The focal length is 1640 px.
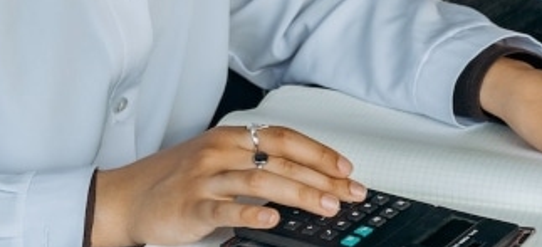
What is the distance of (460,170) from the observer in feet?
3.76

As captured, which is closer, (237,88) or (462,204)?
(462,204)

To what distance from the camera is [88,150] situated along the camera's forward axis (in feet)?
4.28

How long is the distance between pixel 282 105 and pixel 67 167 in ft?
0.58

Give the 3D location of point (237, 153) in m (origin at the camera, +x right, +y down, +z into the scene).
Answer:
(-0.02, 0.02, 1.10)

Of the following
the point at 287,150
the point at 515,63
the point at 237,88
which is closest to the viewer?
the point at 287,150

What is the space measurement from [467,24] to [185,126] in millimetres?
277

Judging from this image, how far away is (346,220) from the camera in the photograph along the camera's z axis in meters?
1.05

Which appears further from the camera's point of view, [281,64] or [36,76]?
[281,64]

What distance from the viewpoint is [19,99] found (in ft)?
4.05

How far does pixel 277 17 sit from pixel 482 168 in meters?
0.41

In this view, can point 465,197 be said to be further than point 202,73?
No

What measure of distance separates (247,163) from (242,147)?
0.6 inches

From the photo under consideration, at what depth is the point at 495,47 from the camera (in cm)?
135

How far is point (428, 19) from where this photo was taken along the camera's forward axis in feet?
4.66

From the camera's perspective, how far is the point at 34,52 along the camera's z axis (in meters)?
1.24

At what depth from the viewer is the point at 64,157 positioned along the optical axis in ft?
4.24

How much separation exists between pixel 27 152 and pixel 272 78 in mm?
325

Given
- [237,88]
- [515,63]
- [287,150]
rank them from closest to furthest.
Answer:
[287,150]
[515,63]
[237,88]

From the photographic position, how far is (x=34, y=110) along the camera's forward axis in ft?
4.09

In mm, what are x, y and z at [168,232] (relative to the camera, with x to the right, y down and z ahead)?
(-67, 71, 1074)

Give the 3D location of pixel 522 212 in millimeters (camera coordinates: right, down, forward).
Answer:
(171, 60, 1115)

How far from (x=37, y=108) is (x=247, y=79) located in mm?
449
